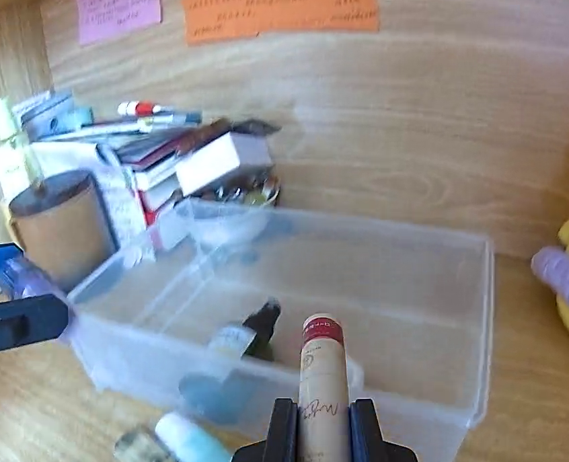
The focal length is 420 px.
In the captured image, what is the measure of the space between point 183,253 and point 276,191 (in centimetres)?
11.1

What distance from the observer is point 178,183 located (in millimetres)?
433

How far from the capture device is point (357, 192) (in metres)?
0.42

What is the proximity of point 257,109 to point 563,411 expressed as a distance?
38.9 centimetres

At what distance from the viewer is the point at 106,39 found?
460 mm

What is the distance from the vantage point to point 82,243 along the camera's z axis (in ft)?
1.20

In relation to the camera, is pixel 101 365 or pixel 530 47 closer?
pixel 101 365

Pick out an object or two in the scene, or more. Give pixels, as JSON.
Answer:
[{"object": "red band", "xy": [323, 329]}, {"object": "clear plastic bin", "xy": [468, 329]}]

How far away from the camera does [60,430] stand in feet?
0.80

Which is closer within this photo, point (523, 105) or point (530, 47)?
point (530, 47)

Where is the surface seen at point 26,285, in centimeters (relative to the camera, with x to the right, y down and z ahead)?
(-12.5, 2.0, 17.3)

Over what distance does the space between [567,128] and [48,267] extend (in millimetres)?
493

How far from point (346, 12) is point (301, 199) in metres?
0.20

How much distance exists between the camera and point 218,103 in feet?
1.46

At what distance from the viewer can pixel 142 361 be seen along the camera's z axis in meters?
0.23

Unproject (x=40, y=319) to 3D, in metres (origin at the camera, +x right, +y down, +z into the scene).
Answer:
(-0.098, 0.030, 0.143)

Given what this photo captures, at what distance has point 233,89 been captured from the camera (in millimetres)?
429

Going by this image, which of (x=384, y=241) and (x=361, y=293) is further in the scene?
(x=361, y=293)
